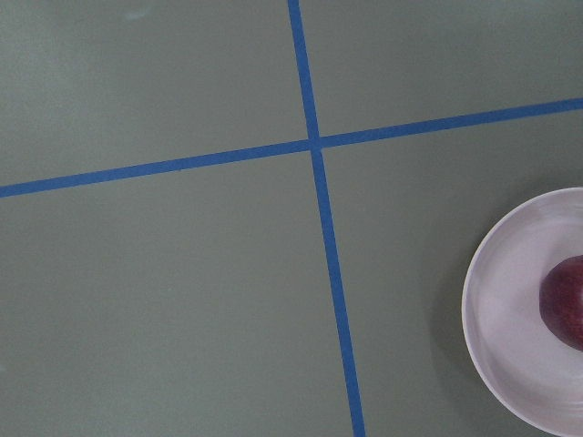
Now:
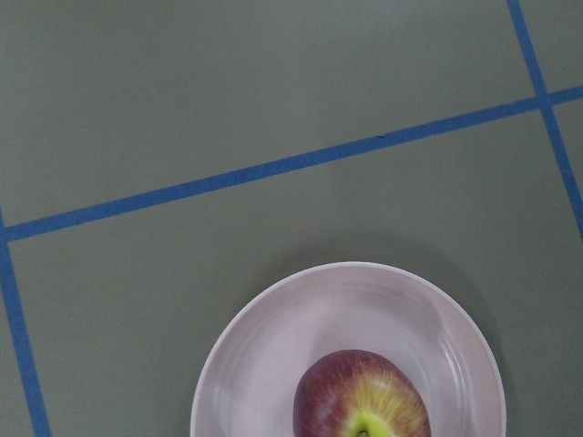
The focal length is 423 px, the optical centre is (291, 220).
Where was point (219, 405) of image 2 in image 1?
[471, 288]
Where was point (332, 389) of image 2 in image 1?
out of view
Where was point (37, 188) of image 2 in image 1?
[343, 114]
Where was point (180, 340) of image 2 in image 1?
[439, 238]
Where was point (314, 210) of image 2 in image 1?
[552, 150]
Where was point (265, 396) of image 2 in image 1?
[505, 288]
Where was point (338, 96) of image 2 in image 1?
out of view
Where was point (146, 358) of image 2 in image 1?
[413, 248]
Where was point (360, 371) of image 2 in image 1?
out of view
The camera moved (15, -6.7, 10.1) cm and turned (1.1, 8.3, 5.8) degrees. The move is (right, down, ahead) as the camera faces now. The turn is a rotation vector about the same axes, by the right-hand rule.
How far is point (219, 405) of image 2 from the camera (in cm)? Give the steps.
In image 1: (471, 288)
Lens distortion: small
Without the rotation = (471, 288) rotated by (-1.1, -8.3, -5.8) degrees = (409, 278)
Shift in x = 409 − 219 = 190 px
Pixels from centre = 409 − 291 = 118 px
Depth = (focal length × move right − pixels from centre × move ahead) / shift = (423 × 15 − 118 × 10.1) / 190 = (6345 − 1191.8) / 190 = 5153.2 / 190 = 27.1 cm
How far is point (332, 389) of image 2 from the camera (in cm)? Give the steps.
In image 1: out of view, so can't triangulate
Estimated depth ≈ 22.6 cm
